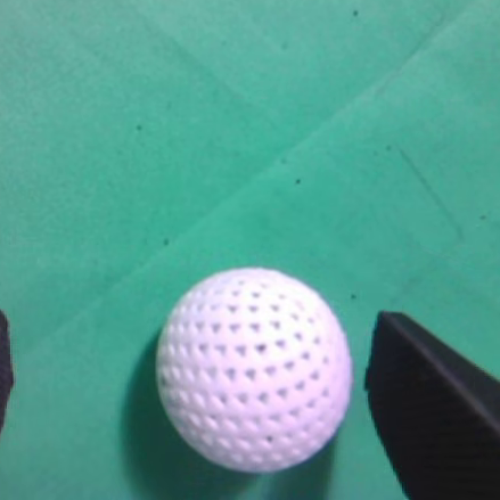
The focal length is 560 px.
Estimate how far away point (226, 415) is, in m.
0.099
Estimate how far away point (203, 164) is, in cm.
13.7
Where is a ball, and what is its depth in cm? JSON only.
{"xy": [254, 370], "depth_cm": 9.8}
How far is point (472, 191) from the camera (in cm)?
15.2
